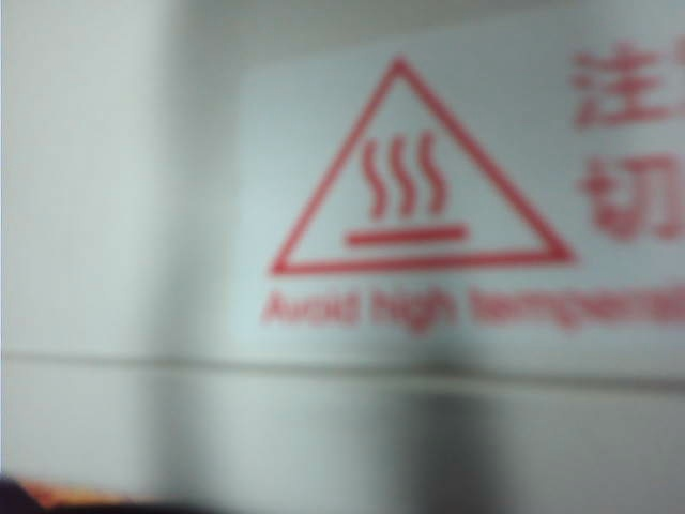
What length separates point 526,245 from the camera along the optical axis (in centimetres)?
4.1

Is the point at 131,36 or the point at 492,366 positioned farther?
the point at 131,36

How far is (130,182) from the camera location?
2.44 inches

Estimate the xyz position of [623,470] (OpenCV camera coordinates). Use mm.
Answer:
(20, 16, 36)

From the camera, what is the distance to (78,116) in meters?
0.067

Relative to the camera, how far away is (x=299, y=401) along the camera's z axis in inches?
1.85

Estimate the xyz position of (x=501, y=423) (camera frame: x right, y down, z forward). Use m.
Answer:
(0.012, 0.014, 0.039)

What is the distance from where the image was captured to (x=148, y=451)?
5.5cm

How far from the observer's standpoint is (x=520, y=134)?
0.139 feet

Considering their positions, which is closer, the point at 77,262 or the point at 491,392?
the point at 491,392

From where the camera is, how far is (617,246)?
1.51 inches

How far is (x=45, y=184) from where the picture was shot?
0.069 metres

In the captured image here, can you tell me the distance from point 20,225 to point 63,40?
0.091 feet

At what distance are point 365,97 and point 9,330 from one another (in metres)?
0.060

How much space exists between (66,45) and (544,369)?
0.076m

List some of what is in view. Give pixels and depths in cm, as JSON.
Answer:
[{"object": "blurred red heat-warning triangle", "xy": [412, 177], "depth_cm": 4.6}]

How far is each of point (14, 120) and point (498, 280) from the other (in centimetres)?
7.5

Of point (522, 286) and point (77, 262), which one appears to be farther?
point (77, 262)
